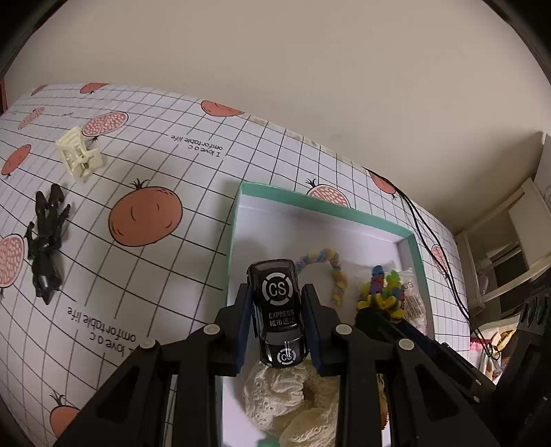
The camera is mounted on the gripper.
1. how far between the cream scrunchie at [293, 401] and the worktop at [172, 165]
23.2 cm
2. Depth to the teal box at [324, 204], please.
20.1 cm
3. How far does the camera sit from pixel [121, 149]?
17.8 cm
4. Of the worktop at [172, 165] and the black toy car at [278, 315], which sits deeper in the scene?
The worktop
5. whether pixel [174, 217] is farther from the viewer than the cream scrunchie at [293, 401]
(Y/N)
Y
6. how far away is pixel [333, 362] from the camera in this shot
6.5 cm
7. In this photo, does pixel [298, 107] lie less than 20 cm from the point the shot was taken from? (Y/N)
N
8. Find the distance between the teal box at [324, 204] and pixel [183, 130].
19.2 cm
